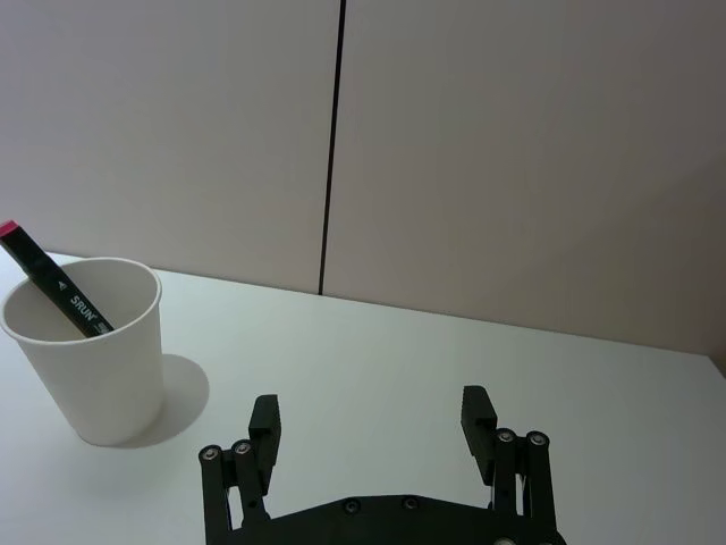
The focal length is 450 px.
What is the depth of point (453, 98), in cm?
35.4
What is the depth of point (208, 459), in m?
0.142
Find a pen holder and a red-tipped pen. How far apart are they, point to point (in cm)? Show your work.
Pen holder: pixel (92, 353), depth ~ 25.7 cm
Red-tipped pen: pixel (57, 285), depth ~ 28.6 cm
Difference in the image plane ~ 5.6 cm
Depth difference = 28.6 - 25.7 = 2.9 cm
Distance = sqrt(difference in the image plane**2 + depth difference**2) = sqrt(5.6**2 + 2.9**2) = 6.3 cm
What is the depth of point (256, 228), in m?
0.451
